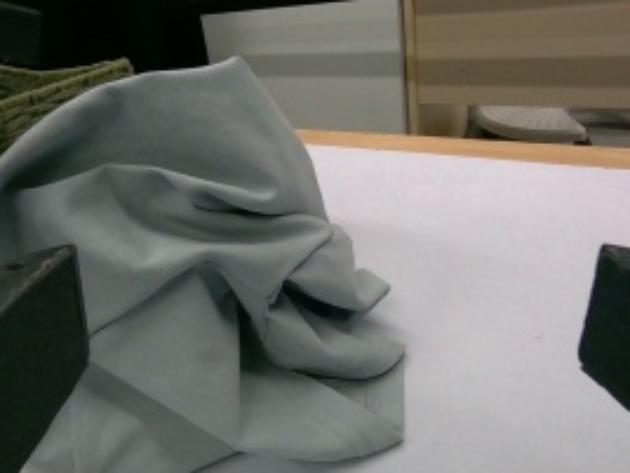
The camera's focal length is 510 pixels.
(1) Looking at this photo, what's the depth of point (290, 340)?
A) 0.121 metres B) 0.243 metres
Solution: B)
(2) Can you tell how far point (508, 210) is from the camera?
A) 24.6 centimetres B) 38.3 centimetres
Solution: B)
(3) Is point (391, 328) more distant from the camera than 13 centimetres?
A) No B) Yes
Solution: B)
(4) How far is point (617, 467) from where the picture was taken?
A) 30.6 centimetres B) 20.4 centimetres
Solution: B)
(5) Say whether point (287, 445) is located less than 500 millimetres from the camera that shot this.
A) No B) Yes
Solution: B)
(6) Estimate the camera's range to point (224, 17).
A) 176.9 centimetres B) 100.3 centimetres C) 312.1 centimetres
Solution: A)
